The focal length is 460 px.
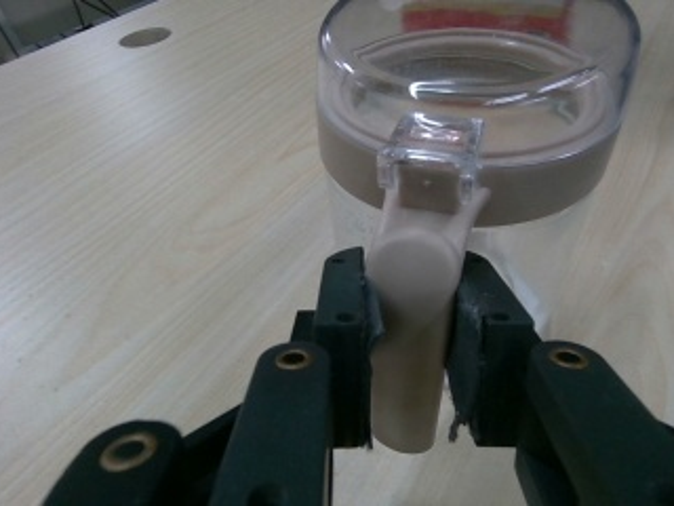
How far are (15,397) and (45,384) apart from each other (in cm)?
1.0

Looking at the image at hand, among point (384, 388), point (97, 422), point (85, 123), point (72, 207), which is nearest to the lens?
point (384, 388)

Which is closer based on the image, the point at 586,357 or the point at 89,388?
the point at 586,357

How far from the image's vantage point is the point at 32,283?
0.717ft

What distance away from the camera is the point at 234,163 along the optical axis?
10.70 inches

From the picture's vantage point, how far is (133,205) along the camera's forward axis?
0.25 m

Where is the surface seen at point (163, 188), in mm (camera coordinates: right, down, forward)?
(-96, -36, 261)

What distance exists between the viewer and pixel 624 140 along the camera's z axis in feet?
0.81

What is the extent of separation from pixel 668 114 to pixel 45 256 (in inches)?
13.92

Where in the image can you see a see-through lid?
(479,72)

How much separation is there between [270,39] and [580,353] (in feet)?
1.33

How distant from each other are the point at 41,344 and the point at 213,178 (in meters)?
0.12

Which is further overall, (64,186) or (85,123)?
(85,123)

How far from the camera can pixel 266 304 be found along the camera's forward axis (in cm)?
19.4

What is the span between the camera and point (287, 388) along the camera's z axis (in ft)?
0.21

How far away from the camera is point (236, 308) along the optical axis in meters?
0.19

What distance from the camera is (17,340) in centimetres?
19.5

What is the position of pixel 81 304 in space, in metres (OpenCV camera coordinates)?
(-0.111, 0.022, 0.205)
